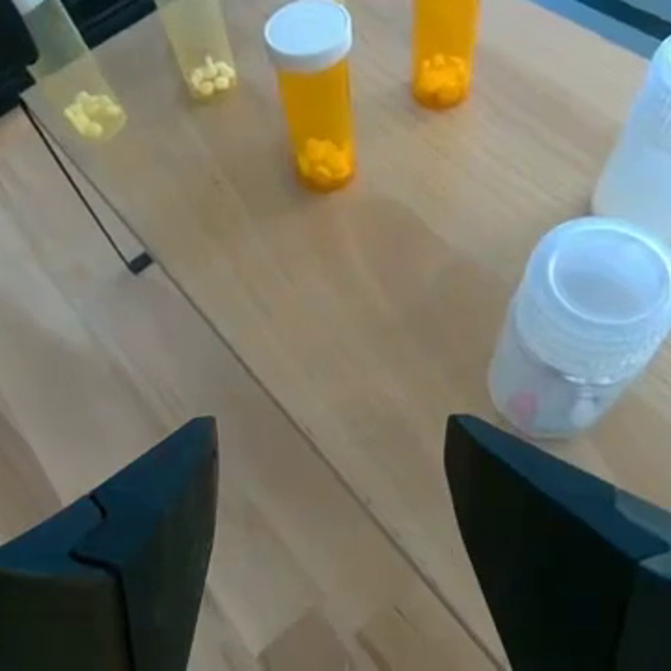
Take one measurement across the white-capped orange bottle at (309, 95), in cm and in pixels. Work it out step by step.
Real size ≈ 2.3 cm
Edges: (281, 96), (352, 95)
Apparent size = √((352 − 281)² + (96 − 95)²) = 71 px
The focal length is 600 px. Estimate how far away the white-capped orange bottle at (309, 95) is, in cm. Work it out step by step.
Distance = focal length × real size ÷ apparent size = 600 × 2.3 ÷ 71 = 19.4 cm
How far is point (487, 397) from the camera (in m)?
0.18
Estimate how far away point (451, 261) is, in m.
0.20
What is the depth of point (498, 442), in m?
0.09
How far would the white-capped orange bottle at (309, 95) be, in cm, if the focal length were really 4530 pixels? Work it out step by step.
Distance = focal length × real size ÷ apparent size = 4530 × 2.3 ÷ 71 = 146.7 cm
